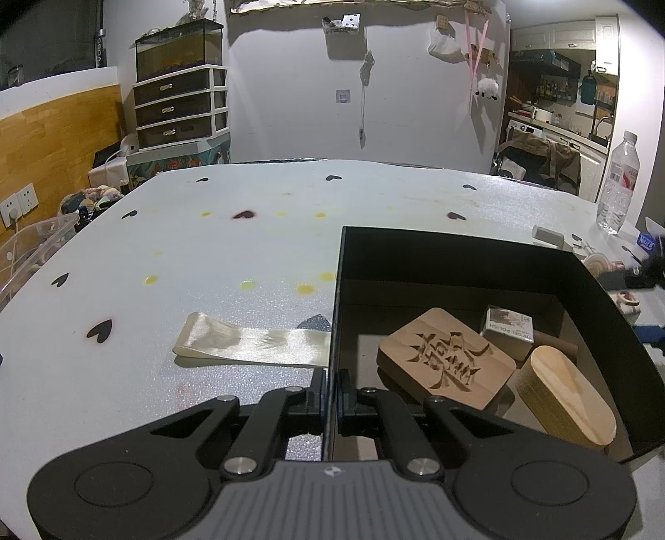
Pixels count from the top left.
Q: Tell me whether the spot at pixel (313,265) is closer to the camera than the black box at (457,254). Write 1 for yes and 0 for no.
A: 0
Q: Where along the depth axis is the spot at pixel (548,147), counting from the camera (m)?
A: The camera is 0.953 metres from the spot at pixel (548,147).
Q: Nearer to camera: the spot at pixel (565,267), or the spot at pixel (526,196)?
A: The spot at pixel (565,267) is the nearer one.
Q: Verify: the spot at pixel (147,314) has smaller depth from the camera than the spot at pixel (253,170). Write 1 for yes and 0 for no.
A: 1
Q: Give me the depth of the spot at pixel (557,120). (Unit: m)
A: Estimated at 1.941 metres.
Q: how far is the spot at pixel (313,265) from the black box at (457,254) in real life
(Unit: m)
A: That's roughly 0.138 metres.
